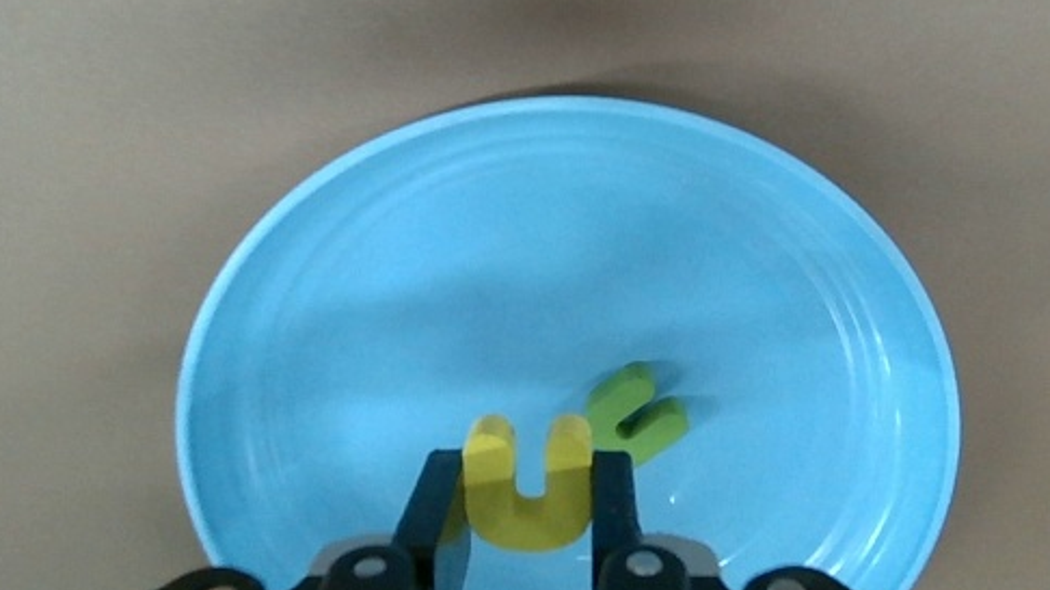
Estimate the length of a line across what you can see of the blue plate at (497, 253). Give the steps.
Physical span ≈ 18.2 cm
Opposite edges: (190, 339), (948, 358)
Apparent span = √((948 − 190)² + (358 − 339)²) = 758 px
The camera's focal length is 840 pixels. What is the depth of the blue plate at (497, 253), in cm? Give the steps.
Depth = focal length × physical span ÷ apparent span = 840 × 18.2 ÷ 758 = 20.2 cm
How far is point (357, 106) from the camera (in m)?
0.205
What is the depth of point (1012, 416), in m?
0.236
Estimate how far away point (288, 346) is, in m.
0.213
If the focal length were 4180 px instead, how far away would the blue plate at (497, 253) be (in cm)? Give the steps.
Depth = focal length × physical span ÷ apparent span = 4180 × 18.2 ÷ 758 = 100.4 cm
